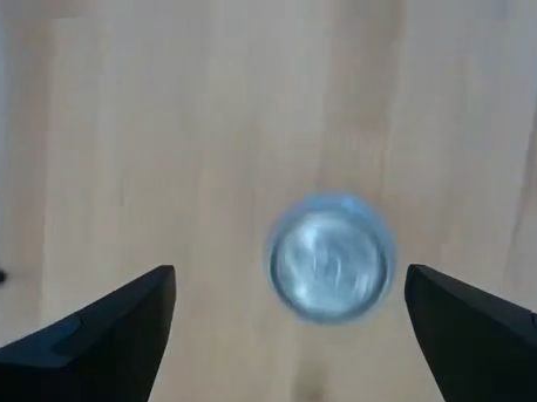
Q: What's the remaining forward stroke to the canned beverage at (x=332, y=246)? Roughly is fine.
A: approx. 0.17 metres
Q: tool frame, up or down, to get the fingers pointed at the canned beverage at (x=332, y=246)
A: down
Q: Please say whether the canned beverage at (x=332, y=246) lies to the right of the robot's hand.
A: yes
